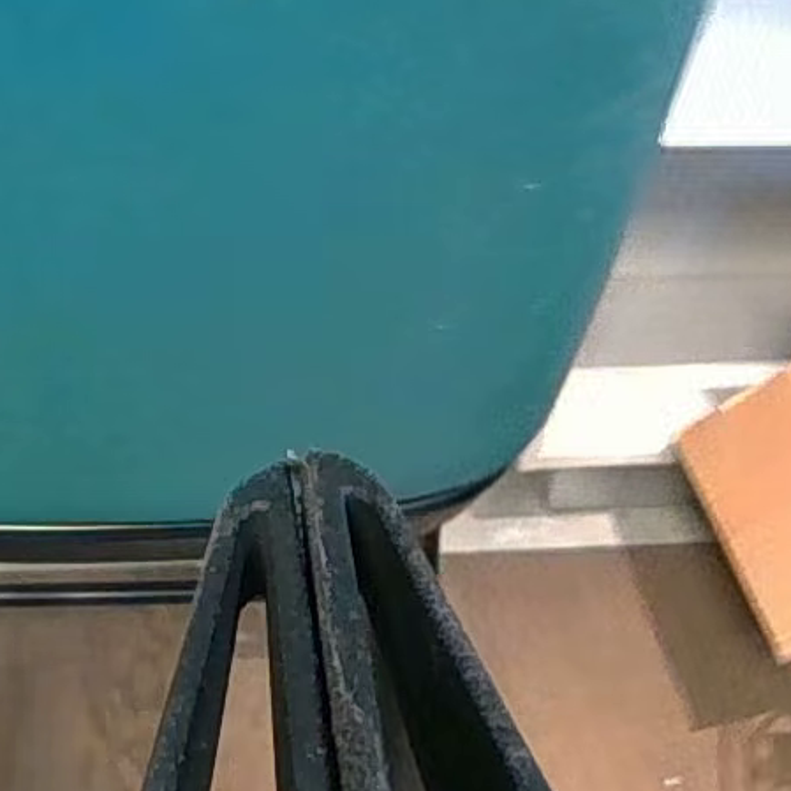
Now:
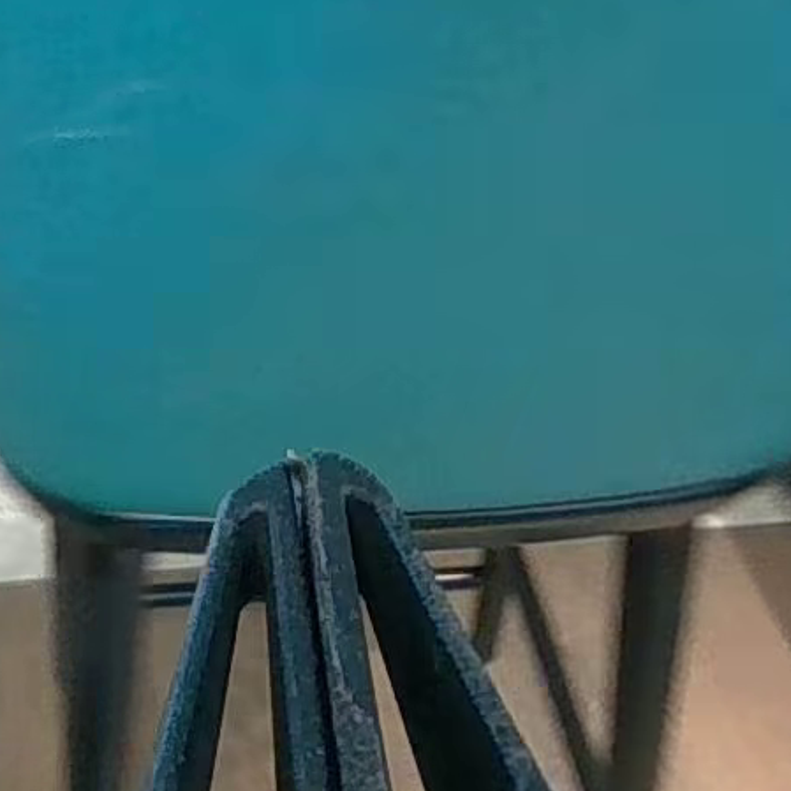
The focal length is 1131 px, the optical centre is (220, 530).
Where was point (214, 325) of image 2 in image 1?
out of view
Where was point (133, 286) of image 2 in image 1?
out of view
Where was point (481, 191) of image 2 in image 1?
out of view
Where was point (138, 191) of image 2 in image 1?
out of view
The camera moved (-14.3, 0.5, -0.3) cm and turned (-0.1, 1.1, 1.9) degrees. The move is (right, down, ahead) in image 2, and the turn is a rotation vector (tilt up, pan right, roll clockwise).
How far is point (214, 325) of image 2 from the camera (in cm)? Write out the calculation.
In image 1: out of view, so can't triangulate
Depth by eye ≈ 35.1 cm
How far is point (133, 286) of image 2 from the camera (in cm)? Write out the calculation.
In image 1: out of view, so can't triangulate
Depth by eye ≈ 34.1 cm
